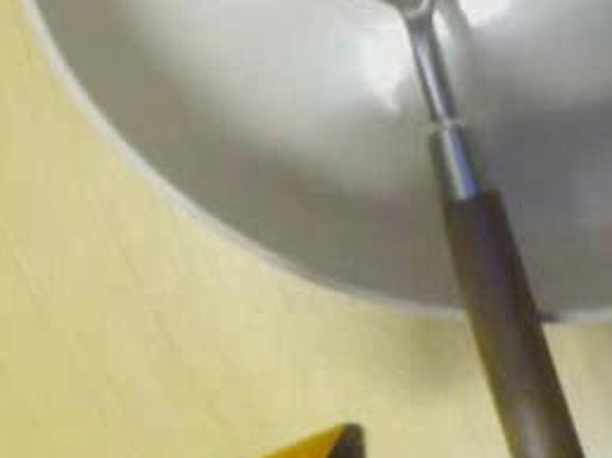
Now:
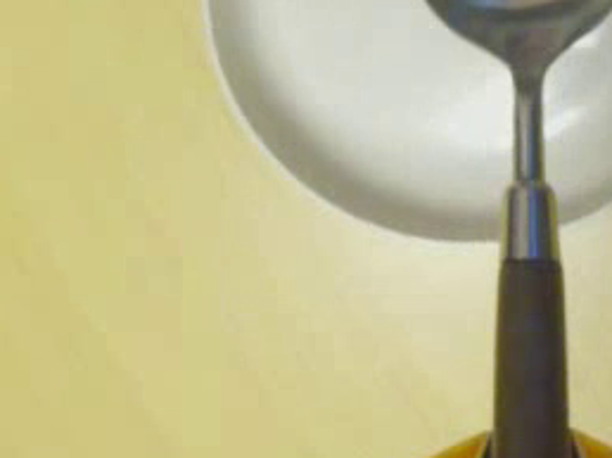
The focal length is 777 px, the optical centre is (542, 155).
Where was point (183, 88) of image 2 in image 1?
out of view
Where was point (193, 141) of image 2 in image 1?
out of view
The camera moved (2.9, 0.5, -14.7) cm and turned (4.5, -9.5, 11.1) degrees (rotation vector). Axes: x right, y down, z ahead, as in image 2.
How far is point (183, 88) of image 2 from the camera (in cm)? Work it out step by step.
Match in image 1: out of view, so can't triangulate
Depth by eye ~ 32.0 cm
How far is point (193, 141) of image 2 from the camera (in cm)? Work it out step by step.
Match in image 1: out of view, so can't triangulate
Depth by eye ~ 32.4 cm
